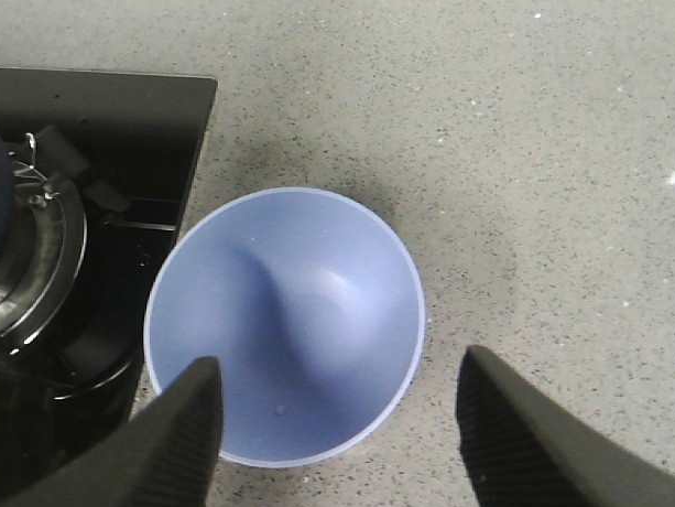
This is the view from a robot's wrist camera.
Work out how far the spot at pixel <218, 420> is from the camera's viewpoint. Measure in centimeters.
11.0 cm

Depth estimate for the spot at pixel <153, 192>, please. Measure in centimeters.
40.4 cm

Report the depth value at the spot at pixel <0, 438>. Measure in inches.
13.7 in

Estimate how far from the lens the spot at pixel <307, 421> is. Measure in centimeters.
31.4 cm

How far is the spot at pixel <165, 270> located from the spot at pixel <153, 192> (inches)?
5.0 in

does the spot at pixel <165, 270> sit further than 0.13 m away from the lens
Yep

